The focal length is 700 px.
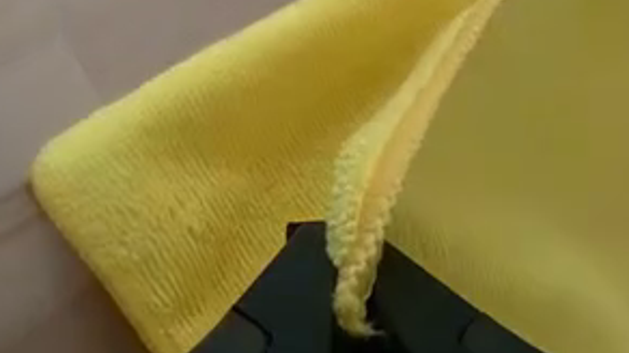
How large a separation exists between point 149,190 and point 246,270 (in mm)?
32

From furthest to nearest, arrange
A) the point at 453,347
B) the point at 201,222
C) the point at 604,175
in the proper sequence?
the point at 604,175 → the point at 201,222 → the point at 453,347

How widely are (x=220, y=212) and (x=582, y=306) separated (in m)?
0.104

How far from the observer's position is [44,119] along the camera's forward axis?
18.1 cm

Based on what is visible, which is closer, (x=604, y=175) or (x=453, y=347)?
(x=453, y=347)

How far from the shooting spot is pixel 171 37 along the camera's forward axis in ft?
0.644

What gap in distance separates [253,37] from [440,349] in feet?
0.458

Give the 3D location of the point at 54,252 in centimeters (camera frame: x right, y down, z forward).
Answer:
(-6.5, 1.9, 17.3)

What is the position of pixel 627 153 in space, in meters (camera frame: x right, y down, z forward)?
(0.095, -0.007, 0.215)

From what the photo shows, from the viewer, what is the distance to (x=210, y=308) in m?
0.172

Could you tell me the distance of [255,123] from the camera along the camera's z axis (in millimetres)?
187

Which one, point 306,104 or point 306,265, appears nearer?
point 306,265

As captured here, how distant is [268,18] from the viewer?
19.8 cm

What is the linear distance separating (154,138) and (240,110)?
24mm

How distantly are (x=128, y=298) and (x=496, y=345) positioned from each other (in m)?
0.120

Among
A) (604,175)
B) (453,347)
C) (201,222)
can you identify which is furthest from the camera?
(604,175)

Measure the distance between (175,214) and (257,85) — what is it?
0.041 m

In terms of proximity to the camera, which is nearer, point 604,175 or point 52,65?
point 52,65

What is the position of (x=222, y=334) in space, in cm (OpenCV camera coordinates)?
(-0.9, 1.5, 6.9)

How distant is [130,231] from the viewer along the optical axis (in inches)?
6.81

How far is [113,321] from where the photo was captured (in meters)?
0.173

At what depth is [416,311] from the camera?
0.075 m

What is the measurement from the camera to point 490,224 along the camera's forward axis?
189mm
